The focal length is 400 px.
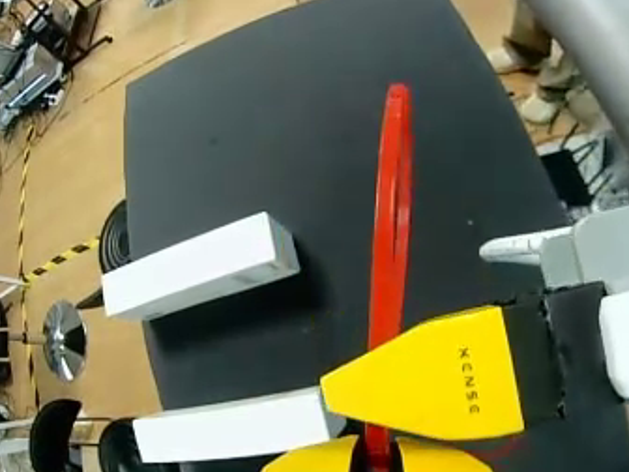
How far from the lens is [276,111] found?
2.144ft

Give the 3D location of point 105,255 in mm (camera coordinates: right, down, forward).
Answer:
(-672, 49, 1143)

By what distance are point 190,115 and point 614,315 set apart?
749 millimetres

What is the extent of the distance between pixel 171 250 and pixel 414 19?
57.0cm

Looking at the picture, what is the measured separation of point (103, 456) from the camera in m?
0.964

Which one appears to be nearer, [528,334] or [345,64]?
[528,334]

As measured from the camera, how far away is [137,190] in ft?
2.260

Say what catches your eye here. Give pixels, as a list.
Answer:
- red tape (394, 208)

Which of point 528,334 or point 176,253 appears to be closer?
point 528,334

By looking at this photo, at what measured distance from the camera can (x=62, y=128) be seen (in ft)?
6.476

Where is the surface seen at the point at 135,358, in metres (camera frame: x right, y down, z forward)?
(-0.771, 0.490, 1.497)

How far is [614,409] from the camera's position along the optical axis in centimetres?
40.9

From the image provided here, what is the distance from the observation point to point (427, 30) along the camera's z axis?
2.062 feet

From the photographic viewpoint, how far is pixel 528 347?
6.6 cm

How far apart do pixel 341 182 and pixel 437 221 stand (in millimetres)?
154

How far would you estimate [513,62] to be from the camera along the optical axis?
4.404 ft

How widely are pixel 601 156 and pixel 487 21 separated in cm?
88.5

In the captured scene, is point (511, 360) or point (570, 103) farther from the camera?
point (570, 103)
